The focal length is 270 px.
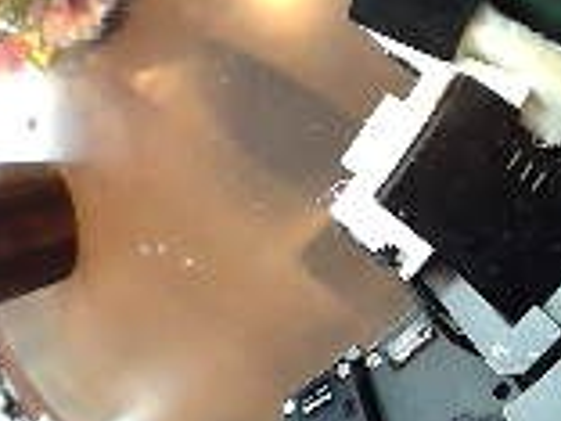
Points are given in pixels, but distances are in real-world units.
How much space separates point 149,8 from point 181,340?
22.6cm

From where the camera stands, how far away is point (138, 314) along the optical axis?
17.8 centimetres

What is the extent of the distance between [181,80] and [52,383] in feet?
1.410

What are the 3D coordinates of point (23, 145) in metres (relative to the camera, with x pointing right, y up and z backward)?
(-0.262, 0.062, -0.201)

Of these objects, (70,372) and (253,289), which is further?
(70,372)

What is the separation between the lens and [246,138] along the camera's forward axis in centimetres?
13.6

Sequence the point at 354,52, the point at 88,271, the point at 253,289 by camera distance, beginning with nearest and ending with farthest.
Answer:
the point at 354,52
the point at 253,289
the point at 88,271

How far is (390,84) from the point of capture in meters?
0.113

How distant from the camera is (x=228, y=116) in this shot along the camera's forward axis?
0.449 ft

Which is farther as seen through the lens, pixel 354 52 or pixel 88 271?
pixel 88 271

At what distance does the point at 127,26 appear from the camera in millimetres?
147

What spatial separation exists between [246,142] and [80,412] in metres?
0.404

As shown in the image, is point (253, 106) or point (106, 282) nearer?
point (253, 106)

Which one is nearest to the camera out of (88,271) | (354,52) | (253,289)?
(354,52)

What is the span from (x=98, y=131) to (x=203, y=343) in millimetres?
164

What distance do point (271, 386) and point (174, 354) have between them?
0.072 metres

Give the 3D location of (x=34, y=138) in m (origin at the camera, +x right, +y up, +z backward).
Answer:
(-0.235, 0.065, -0.193)

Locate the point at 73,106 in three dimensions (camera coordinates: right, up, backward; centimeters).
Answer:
(-16.4, 8.1, -17.1)

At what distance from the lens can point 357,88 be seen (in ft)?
0.385

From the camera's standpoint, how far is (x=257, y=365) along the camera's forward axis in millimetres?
155

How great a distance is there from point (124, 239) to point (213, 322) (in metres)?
0.084

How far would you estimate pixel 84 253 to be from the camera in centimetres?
18.7

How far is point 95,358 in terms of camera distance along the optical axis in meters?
0.208
